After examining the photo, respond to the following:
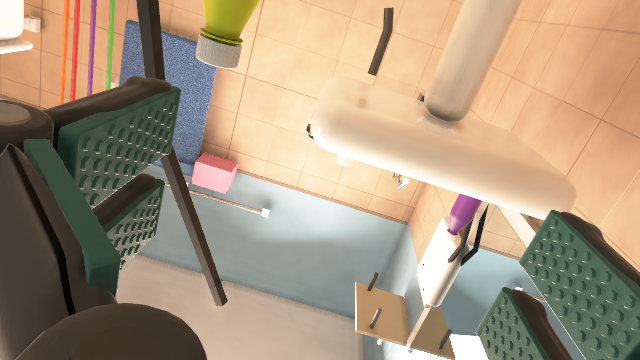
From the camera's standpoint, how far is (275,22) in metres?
2.345

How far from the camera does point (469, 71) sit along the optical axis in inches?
42.85

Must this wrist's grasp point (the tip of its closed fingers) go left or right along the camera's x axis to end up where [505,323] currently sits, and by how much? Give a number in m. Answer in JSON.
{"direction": "right", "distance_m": 0.050}

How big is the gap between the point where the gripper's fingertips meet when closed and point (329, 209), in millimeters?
2683

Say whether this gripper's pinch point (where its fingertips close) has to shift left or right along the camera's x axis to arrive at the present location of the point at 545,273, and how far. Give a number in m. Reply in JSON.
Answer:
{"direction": "right", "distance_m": 0.056}

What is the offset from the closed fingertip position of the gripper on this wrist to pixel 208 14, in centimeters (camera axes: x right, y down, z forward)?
(-8.0, -12.1, 13.9)

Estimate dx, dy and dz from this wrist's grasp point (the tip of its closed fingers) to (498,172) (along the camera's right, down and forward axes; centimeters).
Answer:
(42.9, -3.1, 87.2)

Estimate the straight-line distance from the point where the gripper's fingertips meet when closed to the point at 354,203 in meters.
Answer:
2.657

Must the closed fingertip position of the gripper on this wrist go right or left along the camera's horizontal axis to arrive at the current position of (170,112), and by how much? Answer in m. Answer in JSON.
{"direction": "left", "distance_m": 0.048}

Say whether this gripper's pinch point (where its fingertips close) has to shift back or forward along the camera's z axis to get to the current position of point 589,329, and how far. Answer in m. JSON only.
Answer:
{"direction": "back", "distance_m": 0.034}

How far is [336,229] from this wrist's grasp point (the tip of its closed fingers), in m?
2.758

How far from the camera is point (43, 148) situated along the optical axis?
66 mm

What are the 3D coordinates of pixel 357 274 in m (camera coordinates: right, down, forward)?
(0.275, 0.694, 3.003)

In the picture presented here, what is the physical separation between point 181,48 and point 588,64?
197.1 cm

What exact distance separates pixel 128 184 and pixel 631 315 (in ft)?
0.416

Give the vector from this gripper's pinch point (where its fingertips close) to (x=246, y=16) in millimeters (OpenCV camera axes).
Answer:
(-56, -121, 143)

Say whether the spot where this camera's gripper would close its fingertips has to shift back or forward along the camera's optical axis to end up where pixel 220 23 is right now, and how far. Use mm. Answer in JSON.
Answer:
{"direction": "forward", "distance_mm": 139}

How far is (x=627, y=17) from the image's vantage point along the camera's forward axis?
1257mm

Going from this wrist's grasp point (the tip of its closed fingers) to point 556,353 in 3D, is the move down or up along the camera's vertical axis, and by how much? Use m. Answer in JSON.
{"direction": "down", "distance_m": 0.033}

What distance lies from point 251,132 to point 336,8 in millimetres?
907
